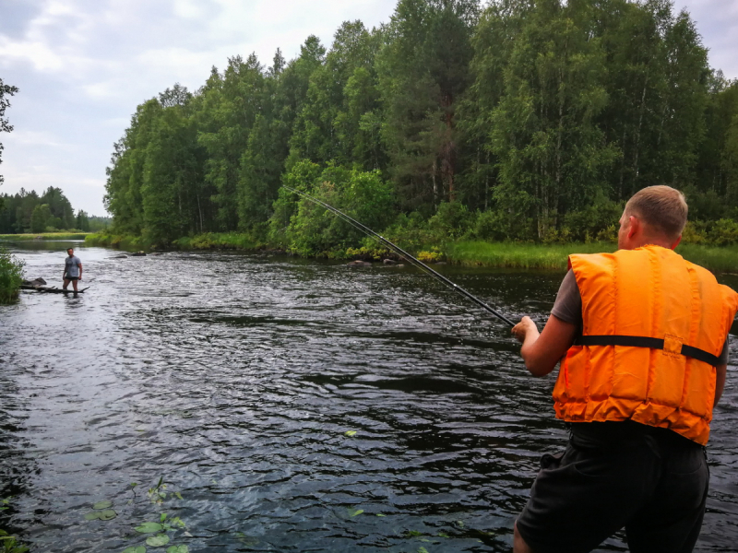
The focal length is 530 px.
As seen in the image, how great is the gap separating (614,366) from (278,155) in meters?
63.1

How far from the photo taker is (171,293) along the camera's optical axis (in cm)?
2117

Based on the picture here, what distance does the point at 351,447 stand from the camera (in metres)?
6.40

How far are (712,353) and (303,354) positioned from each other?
29.6ft

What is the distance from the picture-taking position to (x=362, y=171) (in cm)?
4869

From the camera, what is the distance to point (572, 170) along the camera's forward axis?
3606 cm

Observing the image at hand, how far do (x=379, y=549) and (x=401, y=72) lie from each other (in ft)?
151

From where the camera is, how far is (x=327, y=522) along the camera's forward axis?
4789 millimetres

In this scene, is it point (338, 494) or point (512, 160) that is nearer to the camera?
point (338, 494)

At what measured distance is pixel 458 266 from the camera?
103ft

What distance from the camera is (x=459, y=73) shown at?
142 feet

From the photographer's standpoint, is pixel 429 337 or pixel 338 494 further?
pixel 429 337

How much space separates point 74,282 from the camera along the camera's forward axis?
20.8 m

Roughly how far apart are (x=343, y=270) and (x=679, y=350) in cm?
2839

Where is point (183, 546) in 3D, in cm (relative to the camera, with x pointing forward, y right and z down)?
(435, -151, 220)

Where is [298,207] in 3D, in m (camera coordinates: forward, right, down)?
(47.19, -6.23, -6.07)

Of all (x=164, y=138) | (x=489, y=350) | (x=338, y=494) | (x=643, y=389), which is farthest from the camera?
(x=164, y=138)

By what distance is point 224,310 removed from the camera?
16.8 meters

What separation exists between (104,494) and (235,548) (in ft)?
5.59

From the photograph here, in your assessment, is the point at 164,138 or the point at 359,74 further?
the point at 164,138

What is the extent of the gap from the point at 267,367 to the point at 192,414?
2646mm

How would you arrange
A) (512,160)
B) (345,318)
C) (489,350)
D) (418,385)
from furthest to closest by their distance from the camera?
(512,160) > (345,318) > (489,350) > (418,385)

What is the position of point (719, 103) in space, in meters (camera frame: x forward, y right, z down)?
(48.06, 31.50, -15.56)
